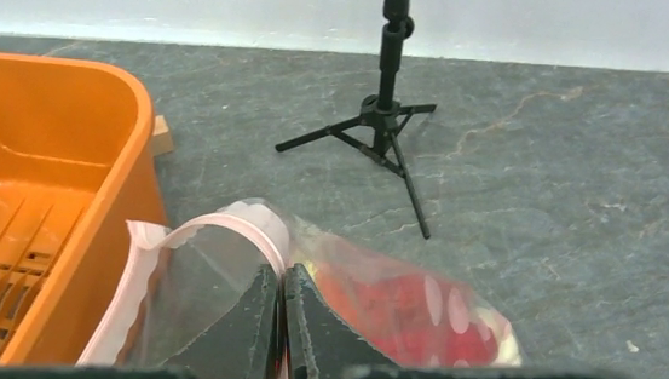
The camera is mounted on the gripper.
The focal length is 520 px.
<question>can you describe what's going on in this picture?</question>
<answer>a dark gripper is at the bottom of the view, right by a clear plastic bag with a pale pink edge and something red and yellowish inside. an orange plastic bin sits on the left, and a small black tripod stands further back. everything is on a grey surface with a pale wall behind it.</answer>
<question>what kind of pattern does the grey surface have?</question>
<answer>it has a mottled, stone-like look with thin lighter veins running through it.</answer>
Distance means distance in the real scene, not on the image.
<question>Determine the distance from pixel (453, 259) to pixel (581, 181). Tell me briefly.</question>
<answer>Around 17.1 cm, point to point.</answer>
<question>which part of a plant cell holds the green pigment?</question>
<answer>the chloroplasts</answer>
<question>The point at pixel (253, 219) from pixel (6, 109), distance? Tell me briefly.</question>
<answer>I'd say 38.1 cm.</answer>
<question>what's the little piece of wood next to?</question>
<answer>it's next to the orange bin, just past its right side.</answer>
